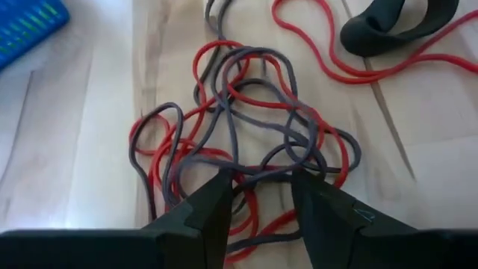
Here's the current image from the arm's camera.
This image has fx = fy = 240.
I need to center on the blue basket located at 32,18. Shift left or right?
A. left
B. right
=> A.
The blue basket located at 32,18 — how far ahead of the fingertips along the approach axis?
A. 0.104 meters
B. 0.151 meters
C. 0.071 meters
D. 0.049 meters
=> A.
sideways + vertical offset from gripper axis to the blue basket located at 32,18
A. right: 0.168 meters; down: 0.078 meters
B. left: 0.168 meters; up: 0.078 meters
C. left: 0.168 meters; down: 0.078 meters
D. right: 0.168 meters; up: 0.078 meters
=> B.
